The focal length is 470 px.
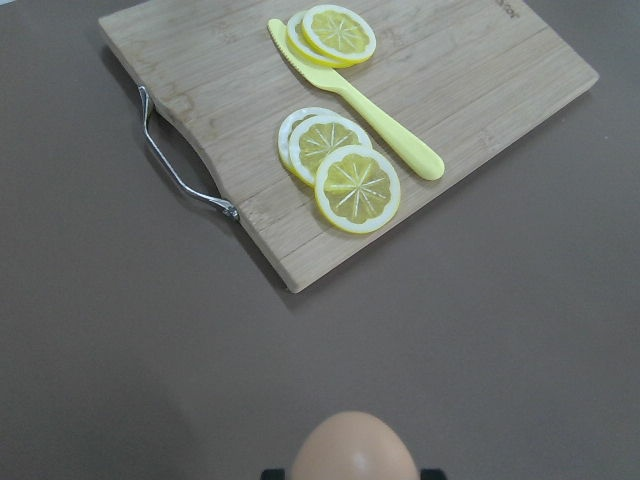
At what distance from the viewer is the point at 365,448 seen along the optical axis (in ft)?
0.486

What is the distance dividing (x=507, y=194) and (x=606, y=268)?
8.9 centimetres

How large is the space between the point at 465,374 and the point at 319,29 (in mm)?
263

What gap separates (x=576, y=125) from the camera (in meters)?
0.395

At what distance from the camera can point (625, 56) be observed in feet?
1.454

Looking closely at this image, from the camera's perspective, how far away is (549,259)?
337mm

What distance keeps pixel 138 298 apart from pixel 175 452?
0.292 ft

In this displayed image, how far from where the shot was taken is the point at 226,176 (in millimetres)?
295

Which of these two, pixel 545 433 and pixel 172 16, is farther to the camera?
pixel 172 16

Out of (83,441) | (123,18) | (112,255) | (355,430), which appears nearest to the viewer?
(355,430)

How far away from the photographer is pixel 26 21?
13.23 inches

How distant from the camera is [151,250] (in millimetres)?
288

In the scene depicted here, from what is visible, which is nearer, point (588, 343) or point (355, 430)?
point (355, 430)

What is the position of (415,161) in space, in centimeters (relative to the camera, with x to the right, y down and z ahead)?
(6.5, -5.5, 31.7)

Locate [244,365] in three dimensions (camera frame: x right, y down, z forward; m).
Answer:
(-0.044, 0.071, 0.271)

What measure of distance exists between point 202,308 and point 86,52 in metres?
0.210

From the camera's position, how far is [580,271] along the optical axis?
1.106 ft

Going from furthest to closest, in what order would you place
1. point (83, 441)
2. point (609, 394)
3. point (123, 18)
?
point (123, 18) → point (609, 394) → point (83, 441)

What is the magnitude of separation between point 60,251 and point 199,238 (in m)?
0.081

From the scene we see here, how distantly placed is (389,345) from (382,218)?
8.0 centimetres

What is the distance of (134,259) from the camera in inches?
11.18

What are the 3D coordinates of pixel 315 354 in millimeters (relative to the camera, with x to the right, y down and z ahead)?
(-3, 67, 281)

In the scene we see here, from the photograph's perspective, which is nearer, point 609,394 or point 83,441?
point 83,441
